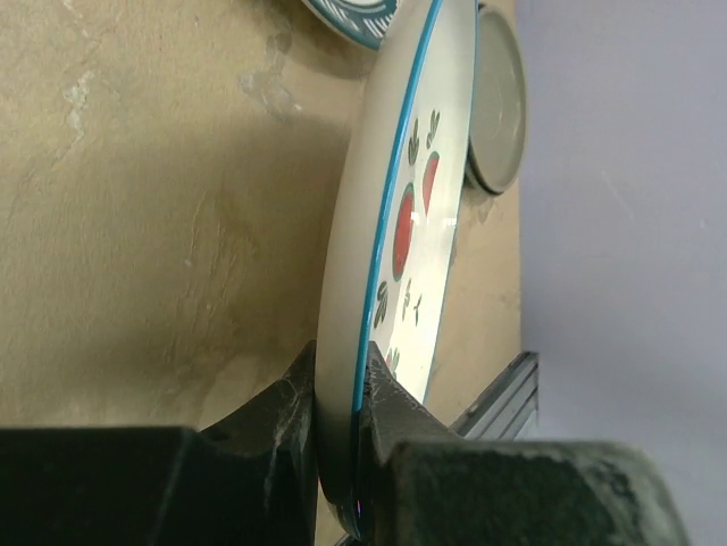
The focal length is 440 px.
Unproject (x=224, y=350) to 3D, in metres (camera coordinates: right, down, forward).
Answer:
(-0.061, 0.031, 0.186)

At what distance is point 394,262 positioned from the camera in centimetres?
19.2

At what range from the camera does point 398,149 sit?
0.300 ft

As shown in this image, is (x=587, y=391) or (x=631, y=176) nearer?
(x=631, y=176)

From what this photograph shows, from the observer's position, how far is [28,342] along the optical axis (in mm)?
130

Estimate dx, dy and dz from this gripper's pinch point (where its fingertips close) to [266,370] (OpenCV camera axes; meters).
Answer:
(-0.040, 0.018, 0.057)

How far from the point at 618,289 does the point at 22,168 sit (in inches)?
20.47

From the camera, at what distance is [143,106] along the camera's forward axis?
6.04 inches

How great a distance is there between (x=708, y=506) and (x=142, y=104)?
628 mm

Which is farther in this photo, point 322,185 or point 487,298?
point 487,298

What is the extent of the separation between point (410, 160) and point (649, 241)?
38.9cm

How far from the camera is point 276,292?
0.208 metres

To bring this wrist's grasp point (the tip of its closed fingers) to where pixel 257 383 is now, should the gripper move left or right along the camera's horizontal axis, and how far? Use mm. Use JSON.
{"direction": "left", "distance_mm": 43}

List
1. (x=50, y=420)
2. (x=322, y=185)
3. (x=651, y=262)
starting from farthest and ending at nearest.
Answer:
(x=651, y=262) → (x=322, y=185) → (x=50, y=420)

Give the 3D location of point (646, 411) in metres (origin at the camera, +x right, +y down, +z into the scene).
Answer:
(0.313, 0.151, 0.492)

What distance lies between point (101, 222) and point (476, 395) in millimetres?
357

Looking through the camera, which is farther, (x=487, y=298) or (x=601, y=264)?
(x=601, y=264)

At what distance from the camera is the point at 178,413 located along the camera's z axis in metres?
0.170

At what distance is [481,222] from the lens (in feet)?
1.325

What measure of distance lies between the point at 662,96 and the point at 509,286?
235 mm

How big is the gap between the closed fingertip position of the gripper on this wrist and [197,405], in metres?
0.073

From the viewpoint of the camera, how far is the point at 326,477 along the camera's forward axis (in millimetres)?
44

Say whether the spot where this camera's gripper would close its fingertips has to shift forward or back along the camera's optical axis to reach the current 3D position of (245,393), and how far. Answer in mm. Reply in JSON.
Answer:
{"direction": "forward", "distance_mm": 48}

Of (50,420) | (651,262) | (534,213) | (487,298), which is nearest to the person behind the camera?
(50,420)

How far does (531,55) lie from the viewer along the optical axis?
47.8 cm

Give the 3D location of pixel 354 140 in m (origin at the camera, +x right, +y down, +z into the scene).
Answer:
(-0.003, -0.029, 0.094)

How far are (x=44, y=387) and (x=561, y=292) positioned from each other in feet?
1.657
